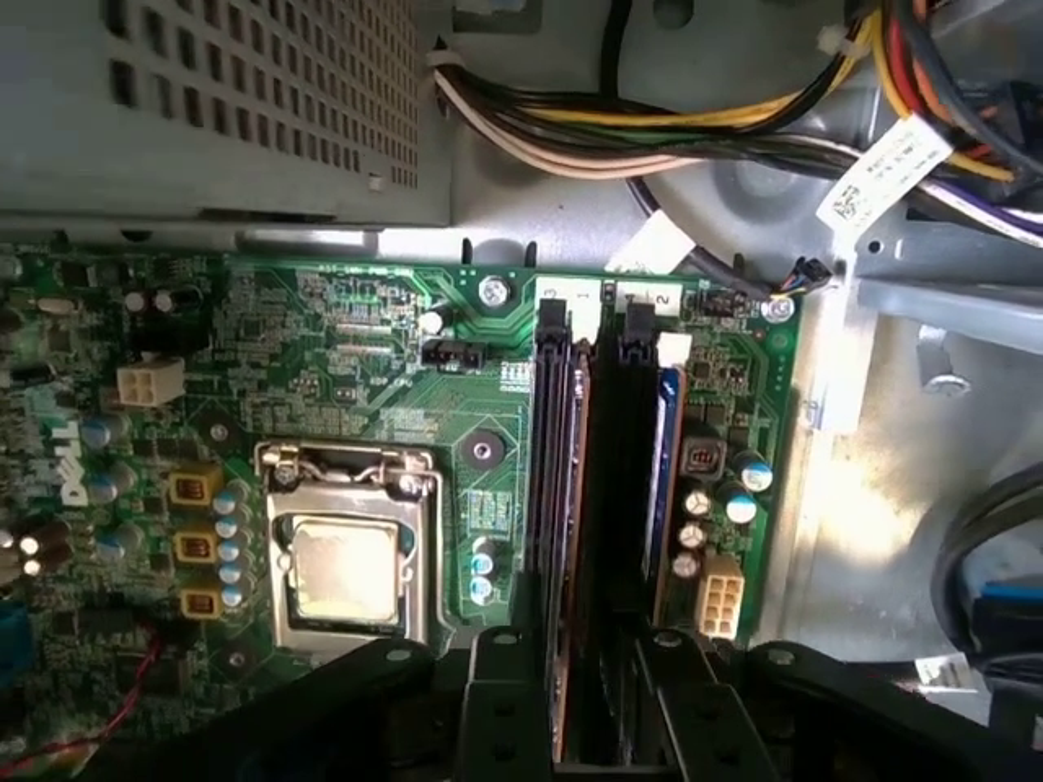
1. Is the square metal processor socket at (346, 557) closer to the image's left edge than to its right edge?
yes
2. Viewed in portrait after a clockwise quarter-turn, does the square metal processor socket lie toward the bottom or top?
top
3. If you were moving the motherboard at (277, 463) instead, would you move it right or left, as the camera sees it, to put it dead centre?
right
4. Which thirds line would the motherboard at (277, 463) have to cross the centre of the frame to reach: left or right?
right
